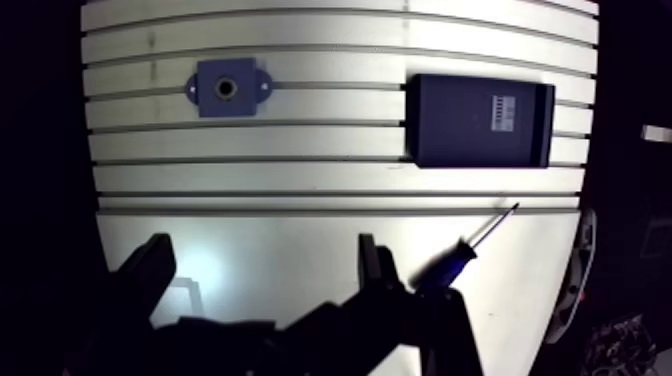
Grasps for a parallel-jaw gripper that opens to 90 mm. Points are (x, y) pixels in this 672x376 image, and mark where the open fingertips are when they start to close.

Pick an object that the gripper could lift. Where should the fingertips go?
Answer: [[227, 53], [229, 120]]

